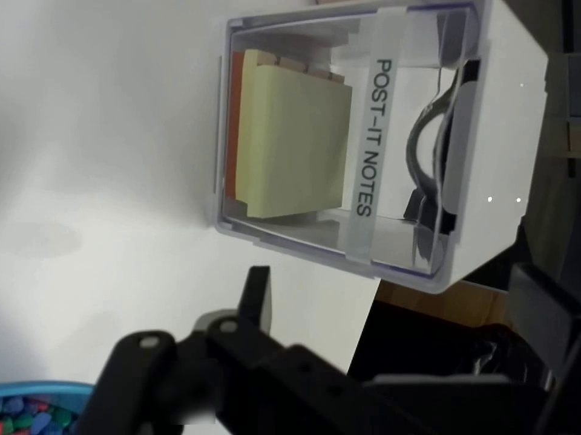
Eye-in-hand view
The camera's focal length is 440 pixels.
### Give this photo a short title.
Labelled drawer of sticky notes

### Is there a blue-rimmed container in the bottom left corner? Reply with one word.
Yes

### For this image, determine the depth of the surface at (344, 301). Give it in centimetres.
Approx. 39.9 centimeters

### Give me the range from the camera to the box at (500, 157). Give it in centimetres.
Approx. 19.4 centimeters

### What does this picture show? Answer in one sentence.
A clear-fronted container holding sticky notes and a dark, curved object sits on a white surface, with black gripper parts along the bottom and a blue-rimmed container of small colourful pieces in the corner.

